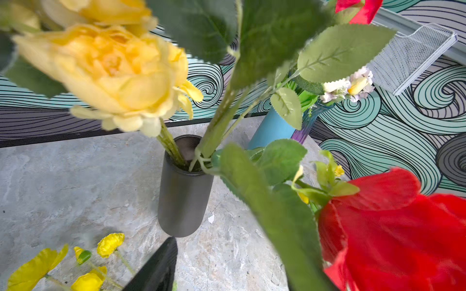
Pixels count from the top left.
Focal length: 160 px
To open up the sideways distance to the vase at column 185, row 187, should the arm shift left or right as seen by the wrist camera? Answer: Right
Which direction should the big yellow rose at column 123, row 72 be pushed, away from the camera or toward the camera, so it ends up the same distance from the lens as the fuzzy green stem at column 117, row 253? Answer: Away from the camera
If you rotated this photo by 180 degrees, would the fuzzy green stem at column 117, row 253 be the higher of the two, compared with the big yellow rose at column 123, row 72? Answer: Yes
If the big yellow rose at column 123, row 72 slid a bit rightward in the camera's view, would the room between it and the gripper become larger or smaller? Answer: Smaller
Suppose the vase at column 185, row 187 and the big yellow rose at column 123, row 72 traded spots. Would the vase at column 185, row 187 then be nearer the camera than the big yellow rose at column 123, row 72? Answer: Yes
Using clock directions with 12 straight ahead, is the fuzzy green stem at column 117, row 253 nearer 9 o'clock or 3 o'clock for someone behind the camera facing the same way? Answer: 9 o'clock
